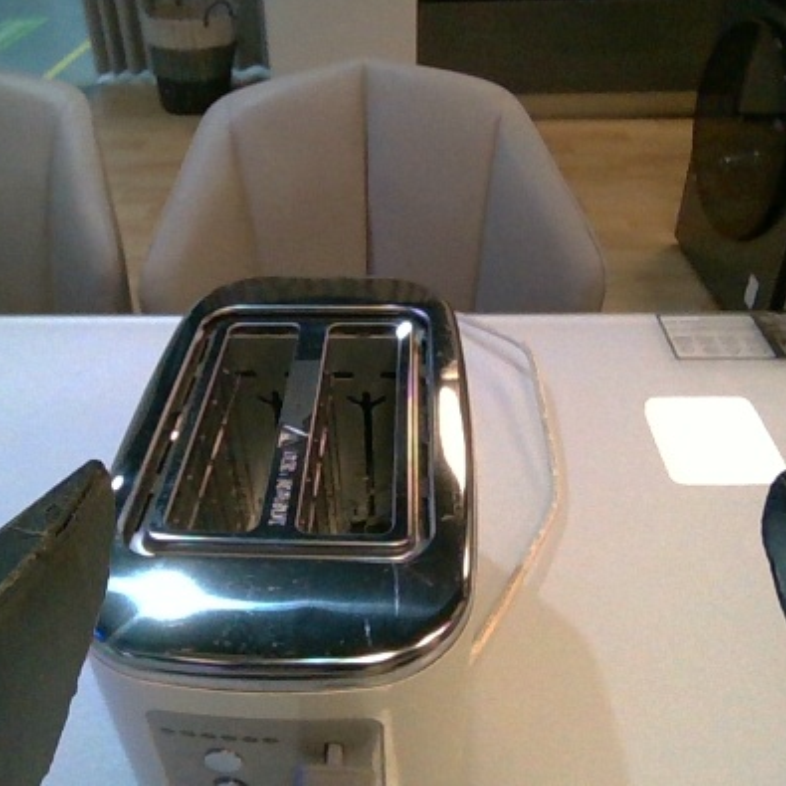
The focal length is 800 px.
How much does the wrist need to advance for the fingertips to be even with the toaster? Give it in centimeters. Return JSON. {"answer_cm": 9.8}
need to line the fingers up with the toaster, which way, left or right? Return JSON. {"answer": "left"}
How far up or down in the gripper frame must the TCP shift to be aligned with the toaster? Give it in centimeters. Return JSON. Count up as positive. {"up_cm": -15.2}
